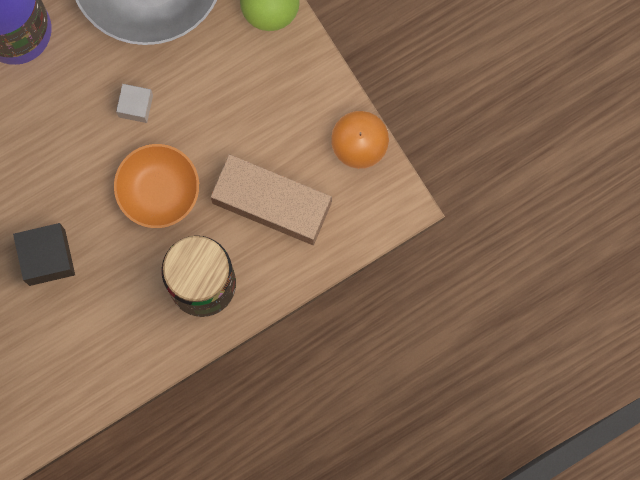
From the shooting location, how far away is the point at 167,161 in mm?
2778

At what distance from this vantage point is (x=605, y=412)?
3.356 metres

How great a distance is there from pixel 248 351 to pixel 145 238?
627mm

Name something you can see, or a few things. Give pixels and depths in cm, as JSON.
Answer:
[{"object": "bowl", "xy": [156, 186], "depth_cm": 277.9}, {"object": "box", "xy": [271, 199], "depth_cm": 272.7}]

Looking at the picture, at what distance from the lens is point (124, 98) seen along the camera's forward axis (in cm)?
276.3

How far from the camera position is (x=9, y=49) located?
8.940 feet

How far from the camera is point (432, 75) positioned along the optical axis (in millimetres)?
3427

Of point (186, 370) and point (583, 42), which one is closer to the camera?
point (186, 370)

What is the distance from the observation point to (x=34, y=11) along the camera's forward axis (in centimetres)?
266.5

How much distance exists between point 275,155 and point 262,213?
9.5 cm

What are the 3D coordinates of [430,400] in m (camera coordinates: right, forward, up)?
(0.159, 3.359, -0.231)

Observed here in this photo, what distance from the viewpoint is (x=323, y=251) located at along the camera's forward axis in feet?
9.091

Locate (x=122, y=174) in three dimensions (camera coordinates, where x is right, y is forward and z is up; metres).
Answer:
(-0.234, 2.764, 0.078)

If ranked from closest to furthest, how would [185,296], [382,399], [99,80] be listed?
[185,296] < [99,80] < [382,399]

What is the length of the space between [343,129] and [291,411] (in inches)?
28.82

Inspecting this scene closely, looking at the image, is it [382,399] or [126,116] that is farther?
[382,399]

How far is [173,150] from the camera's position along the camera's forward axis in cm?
276.2

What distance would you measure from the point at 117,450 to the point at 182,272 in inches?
30.94
